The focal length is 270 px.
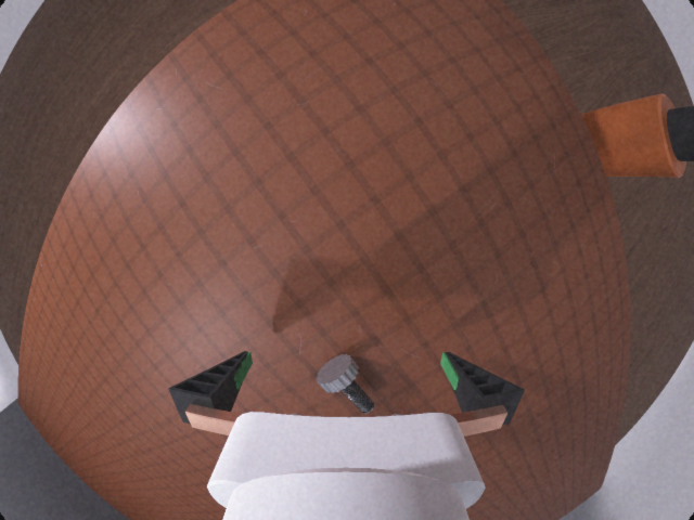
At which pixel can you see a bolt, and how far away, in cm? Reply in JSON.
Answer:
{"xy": [342, 376], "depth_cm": 12.9}

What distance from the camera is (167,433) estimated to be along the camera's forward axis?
0.172m

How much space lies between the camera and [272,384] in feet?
0.511

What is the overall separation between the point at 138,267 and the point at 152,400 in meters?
0.121

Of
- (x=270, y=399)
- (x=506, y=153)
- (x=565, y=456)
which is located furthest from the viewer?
(x=565, y=456)

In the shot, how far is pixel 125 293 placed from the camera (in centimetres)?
14.2

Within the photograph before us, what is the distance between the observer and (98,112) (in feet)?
2.850

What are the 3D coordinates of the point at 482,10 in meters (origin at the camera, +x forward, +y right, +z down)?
(0.104, 0.089, -0.164)

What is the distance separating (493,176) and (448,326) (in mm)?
92

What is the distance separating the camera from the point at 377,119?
12.3cm

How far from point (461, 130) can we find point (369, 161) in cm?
5.5

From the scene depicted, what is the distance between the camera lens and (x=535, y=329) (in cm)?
15.1

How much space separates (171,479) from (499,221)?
41.9cm

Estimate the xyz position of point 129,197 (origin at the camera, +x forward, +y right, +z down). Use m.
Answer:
(0.128, -0.140, -0.040)

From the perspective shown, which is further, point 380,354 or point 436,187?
point 380,354

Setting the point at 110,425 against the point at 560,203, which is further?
the point at 110,425

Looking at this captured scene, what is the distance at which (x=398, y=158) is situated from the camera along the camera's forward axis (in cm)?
12.8

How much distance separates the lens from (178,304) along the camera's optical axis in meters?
0.144
